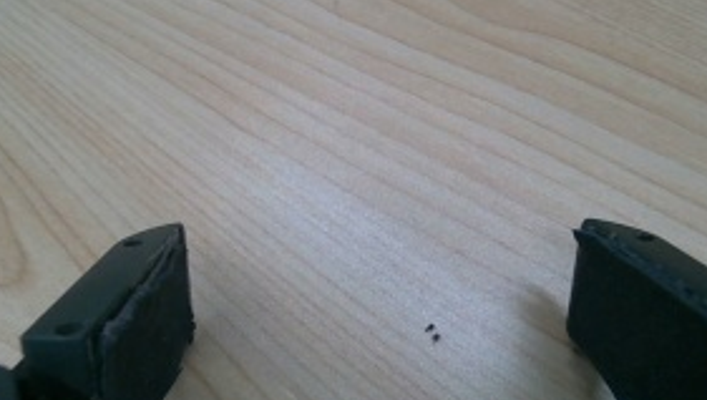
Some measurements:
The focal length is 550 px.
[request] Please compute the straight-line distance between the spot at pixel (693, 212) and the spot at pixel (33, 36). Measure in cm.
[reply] Approx. 16.7 centimetres
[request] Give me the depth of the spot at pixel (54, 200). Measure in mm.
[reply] Approx. 117 millimetres
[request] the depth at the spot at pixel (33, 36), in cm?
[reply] Approx. 14.3 centimetres
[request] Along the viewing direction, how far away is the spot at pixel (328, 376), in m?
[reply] Approx. 0.099 metres
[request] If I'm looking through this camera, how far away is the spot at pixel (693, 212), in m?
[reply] Approx. 0.120 metres
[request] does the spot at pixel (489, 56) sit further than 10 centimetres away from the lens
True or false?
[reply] True
